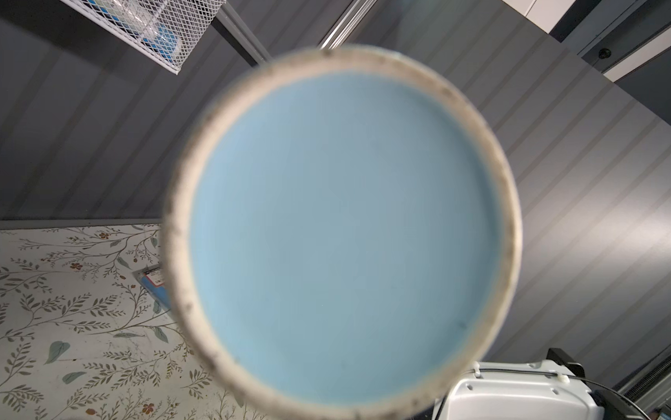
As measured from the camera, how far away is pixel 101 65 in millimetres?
386

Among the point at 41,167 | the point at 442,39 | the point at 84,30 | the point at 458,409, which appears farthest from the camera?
the point at 442,39

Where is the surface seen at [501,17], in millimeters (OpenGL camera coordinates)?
(390, 423, -612)

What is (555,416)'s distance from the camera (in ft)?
0.87

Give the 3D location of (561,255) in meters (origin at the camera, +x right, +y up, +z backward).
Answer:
(0.507, -0.094, -0.578)

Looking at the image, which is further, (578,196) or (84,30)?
(578,196)

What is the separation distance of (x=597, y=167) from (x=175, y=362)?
2.977 feet

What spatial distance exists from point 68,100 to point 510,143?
818mm

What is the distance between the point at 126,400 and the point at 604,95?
100.9 centimetres

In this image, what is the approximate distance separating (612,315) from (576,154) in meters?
0.34

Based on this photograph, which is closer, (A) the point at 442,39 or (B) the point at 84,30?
(B) the point at 84,30

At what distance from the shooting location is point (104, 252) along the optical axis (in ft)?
1.63

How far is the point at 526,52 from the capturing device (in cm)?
59.9

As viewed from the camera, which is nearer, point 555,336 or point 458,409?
point 458,409

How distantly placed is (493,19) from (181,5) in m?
0.66

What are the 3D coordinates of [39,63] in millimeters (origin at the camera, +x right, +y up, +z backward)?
(-371, 171, -341)

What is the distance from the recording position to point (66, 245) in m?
0.46

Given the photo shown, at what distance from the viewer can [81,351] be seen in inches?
14.36

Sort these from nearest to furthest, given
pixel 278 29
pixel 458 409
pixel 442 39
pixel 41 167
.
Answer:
pixel 458 409, pixel 41 167, pixel 278 29, pixel 442 39

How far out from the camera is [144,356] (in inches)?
16.42

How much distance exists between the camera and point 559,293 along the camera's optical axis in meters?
0.58

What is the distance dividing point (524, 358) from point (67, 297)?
87.6 centimetres

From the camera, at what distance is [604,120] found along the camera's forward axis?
56.3cm
